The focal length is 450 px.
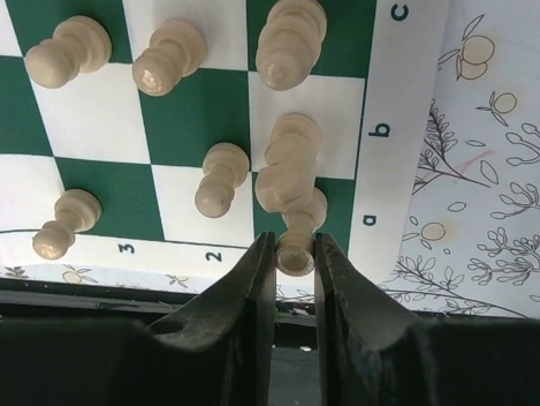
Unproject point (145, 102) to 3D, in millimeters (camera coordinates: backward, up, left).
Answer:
(-152, 34, 41)

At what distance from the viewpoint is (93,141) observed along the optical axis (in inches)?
6.47

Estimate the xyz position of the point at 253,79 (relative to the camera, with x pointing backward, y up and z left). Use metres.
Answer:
(-0.142, 0.039, 0.005)

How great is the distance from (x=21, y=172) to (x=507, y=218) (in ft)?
0.60

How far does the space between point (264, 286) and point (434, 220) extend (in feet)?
0.27

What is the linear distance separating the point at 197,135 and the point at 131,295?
0.10 m

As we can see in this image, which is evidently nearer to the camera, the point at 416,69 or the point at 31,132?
the point at 416,69

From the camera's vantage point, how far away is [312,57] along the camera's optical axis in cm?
10.3

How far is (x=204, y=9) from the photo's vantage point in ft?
0.43

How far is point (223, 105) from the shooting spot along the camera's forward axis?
14.9cm

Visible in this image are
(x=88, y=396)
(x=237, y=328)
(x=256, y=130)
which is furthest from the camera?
(x=256, y=130)

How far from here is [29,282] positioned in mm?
225

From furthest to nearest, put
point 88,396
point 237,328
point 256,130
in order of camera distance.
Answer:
1. point 256,130
2. point 237,328
3. point 88,396

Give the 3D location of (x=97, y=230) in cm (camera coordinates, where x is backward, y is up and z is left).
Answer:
(-19.0, -1.1, 7.1)

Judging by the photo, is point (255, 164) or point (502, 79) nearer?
point (502, 79)

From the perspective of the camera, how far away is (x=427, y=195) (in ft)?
0.53

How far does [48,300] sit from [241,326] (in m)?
0.18

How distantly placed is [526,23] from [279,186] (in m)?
0.08

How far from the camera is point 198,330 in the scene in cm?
7.6

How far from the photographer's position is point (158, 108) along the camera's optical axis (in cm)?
15.3

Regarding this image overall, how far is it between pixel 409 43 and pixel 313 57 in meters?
0.04

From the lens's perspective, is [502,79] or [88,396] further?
[502,79]

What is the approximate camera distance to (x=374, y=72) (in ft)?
0.44
